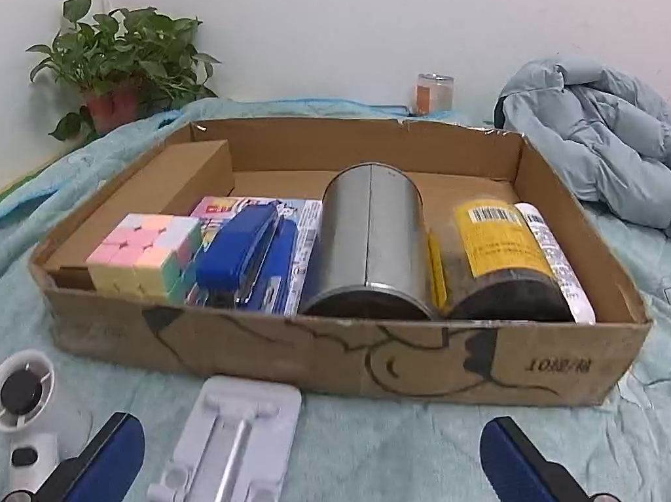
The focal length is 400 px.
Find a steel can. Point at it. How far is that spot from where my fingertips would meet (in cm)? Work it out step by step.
Where the fingertips would meet: at (318, 398), depth: about 12.9 cm
Steel can: at (374, 244), depth: about 22.4 cm
Forward = object depth - fingertip depth = 22.4 - 12.9 = 9.5 cm
Right of the fingertips: about 3.2 cm
Down from the fingertips: about -6.1 cm
Total distance = sqrt(forward^2 + right^2 + down^2) = sqrt(9.5^2 + 3.2^2 + (-6.1)^2) = 11.7 cm
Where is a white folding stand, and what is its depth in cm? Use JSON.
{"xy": [226, 463], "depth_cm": 18.7}
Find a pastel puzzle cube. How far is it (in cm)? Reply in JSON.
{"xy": [148, 254], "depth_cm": 21.6}
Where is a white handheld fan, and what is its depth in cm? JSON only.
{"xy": [23, 401], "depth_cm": 17.8}
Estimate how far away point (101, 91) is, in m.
0.773
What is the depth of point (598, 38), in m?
0.673
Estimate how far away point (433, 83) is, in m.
0.806
